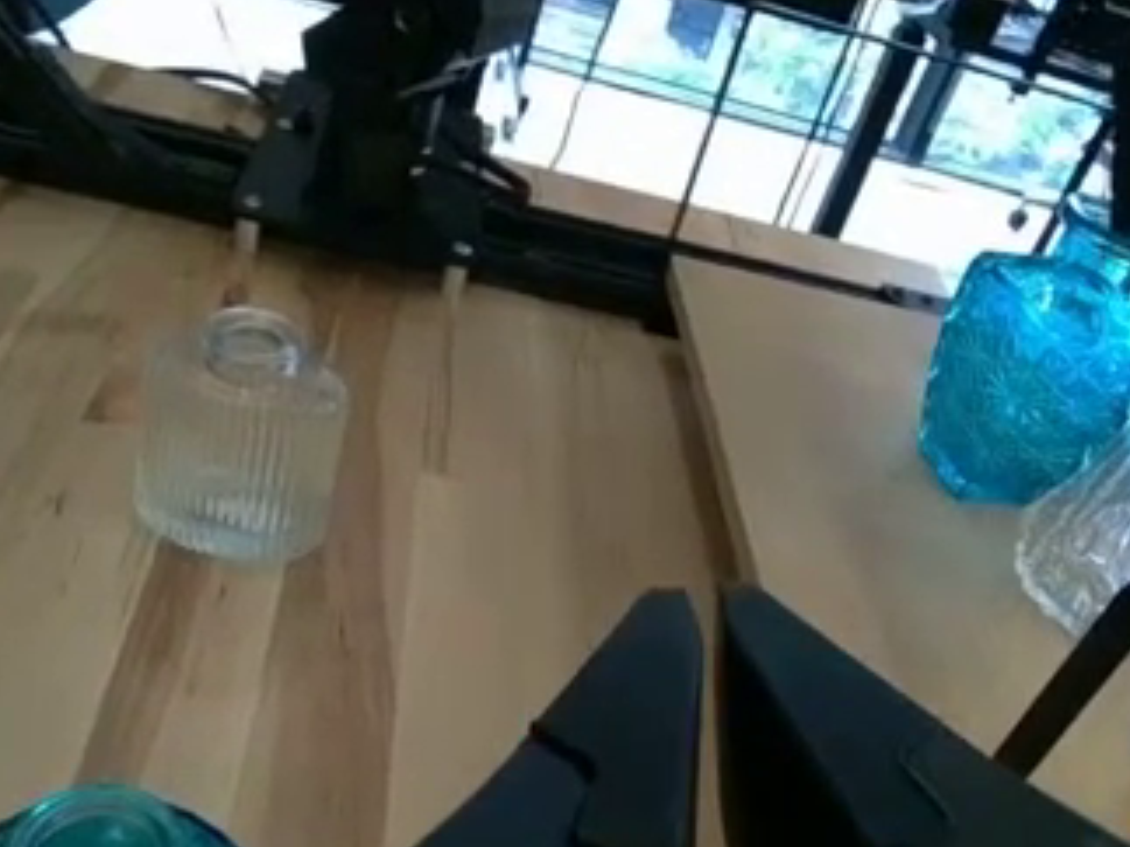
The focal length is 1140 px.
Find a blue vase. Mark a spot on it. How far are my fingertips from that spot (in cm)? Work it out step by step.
Where the fingertips would meet: pixel (707, 637), depth ≈ 10.9 cm
Blue vase: pixel (1051, 355), depth ≈ 45.2 cm
Ahead = object depth - fingertip depth = 45.2 - 10.9 = 34.3 cm
Right of the fingertips ≈ 17.1 cm
Down from the fingertips ≈ -5.4 cm
Straight-line distance = sqrt(ahead^2 + right^2 + down^2) = sqrt(34.3^2 + 17.1^2 + (-5.4)^2) = 38.7 cm
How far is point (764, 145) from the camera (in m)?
3.05
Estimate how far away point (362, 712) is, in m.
0.37
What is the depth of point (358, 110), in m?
0.55
